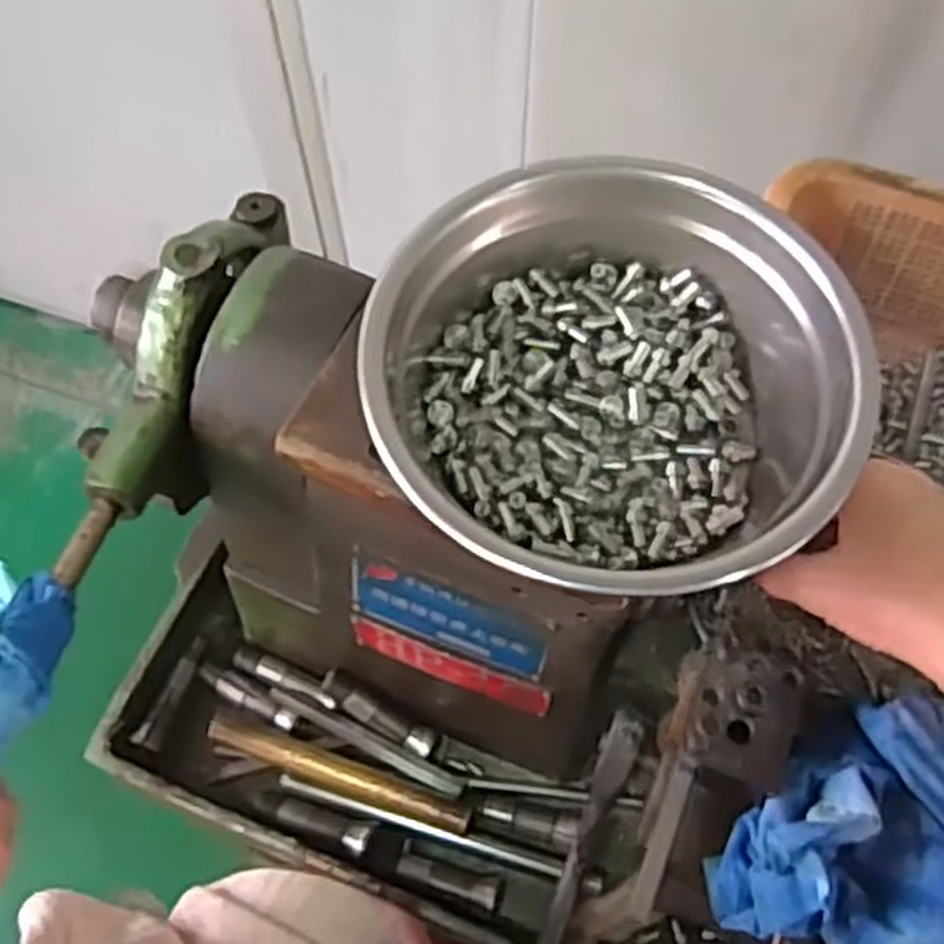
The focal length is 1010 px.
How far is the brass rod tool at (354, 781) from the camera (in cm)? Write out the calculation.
Edge pixels: (210, 724), (470, 826)
Physical span across the line of sight ≈ 16.5 cm
Span in the image = √((470 − 210)² + (826 − 724)²) = 279 px
Depth = focal length × physical span ÷ span in the image = 1010 × 16.5 ÷ 279 = 59.7 cm
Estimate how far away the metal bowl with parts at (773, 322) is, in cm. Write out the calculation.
Edge pixels: (357, 377), (879, 377)
Physical span across the line of sight ≈ 18.8 cm
Span in the image = 879 − 357 = 522 px
Depth = focal length × physical span ÷ span in the image = 1010 × 18.8 ÷ 522 = 36.4 cm
